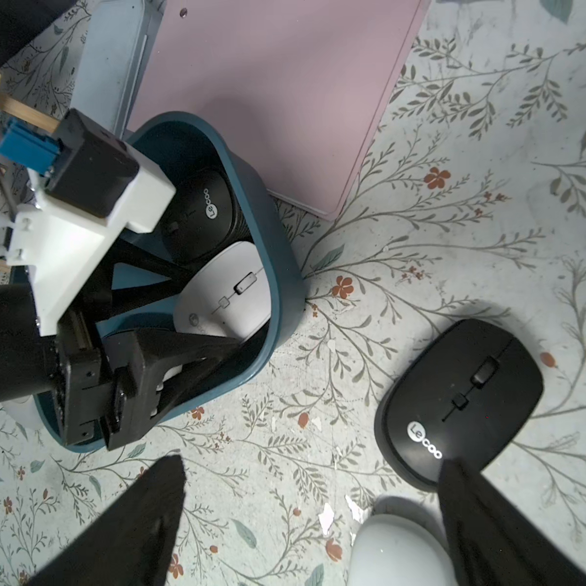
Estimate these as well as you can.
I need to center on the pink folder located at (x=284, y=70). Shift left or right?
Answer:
left
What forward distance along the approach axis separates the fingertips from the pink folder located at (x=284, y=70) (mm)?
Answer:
242
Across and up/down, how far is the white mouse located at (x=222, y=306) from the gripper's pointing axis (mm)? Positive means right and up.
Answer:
(-63, -21)
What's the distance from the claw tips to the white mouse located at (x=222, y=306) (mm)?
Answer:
145
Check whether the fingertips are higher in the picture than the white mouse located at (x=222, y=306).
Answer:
No.
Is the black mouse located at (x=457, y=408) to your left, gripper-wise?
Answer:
No.
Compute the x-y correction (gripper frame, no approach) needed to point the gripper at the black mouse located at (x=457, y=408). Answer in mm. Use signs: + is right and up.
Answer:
(73, -41)
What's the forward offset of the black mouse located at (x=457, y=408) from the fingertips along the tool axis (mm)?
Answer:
65
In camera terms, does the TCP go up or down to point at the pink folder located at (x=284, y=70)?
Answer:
up
